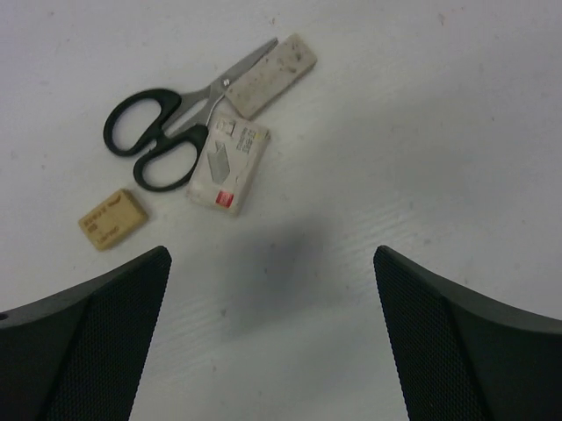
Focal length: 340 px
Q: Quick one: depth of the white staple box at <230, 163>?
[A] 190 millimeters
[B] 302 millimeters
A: A
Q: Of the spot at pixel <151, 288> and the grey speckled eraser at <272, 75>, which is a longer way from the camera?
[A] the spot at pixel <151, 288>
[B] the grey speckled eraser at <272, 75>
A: B
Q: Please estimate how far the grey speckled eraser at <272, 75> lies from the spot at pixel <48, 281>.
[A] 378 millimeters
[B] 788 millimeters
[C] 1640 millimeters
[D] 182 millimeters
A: D
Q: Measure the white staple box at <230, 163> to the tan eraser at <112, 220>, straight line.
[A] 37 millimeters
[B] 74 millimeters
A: B
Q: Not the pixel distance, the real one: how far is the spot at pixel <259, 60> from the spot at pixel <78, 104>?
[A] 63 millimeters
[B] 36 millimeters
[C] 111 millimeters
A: C
